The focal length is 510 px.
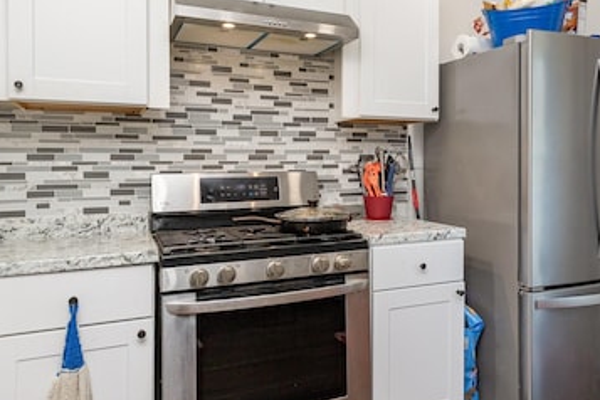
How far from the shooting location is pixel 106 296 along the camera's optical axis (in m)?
1.73

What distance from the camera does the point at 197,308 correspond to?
1.76m

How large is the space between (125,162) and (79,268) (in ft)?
2.46

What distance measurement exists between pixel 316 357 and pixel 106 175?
1.19 m

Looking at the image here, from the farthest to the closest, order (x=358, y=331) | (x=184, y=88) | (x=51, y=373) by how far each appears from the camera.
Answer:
(x=184, y=88), (x=358, y=331), (x=51, y=373)

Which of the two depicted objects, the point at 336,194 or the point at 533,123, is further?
the point at 336,194

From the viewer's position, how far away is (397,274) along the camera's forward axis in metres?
2.11

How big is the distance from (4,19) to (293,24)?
100cm

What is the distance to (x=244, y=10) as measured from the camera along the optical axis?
1979mm

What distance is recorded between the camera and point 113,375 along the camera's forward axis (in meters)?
1.75

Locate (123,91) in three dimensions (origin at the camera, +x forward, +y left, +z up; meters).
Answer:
(2.02, 0.66, 0.41)

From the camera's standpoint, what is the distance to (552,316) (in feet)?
6.93

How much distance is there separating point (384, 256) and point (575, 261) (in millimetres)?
874

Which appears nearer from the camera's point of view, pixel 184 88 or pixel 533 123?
pixel 533 123

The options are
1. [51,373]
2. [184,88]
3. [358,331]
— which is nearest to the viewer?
[51,373]

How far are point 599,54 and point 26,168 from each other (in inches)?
98.4

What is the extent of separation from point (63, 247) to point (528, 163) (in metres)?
1.84

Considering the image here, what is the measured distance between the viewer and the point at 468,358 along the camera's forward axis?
7.62 ft

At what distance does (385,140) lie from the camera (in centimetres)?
281

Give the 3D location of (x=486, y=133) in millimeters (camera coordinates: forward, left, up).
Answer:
(2300, -880, 312)

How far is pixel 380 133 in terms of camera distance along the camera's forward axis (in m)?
2.80

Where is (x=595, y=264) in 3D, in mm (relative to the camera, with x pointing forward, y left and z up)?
(2186, -1346, -294)
